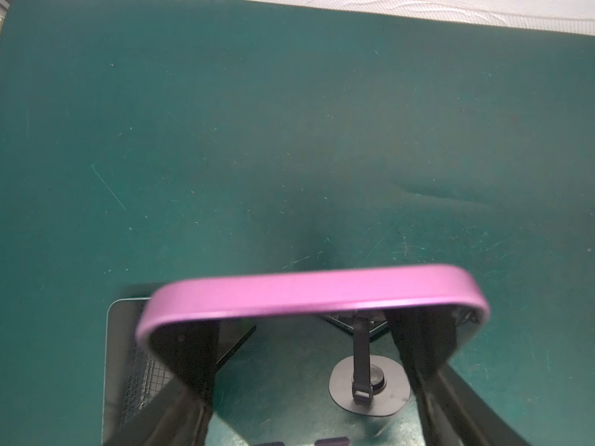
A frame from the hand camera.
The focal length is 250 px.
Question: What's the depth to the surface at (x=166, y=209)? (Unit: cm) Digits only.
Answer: 23.4

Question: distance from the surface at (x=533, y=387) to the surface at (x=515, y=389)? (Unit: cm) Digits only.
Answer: 1.4

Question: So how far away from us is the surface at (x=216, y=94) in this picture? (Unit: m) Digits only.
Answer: 0.243

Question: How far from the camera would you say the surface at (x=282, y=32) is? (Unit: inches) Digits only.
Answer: 9.6

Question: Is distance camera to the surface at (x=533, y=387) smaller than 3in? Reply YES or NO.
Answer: NO

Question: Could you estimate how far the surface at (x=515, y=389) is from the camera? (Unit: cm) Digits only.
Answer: 19.3

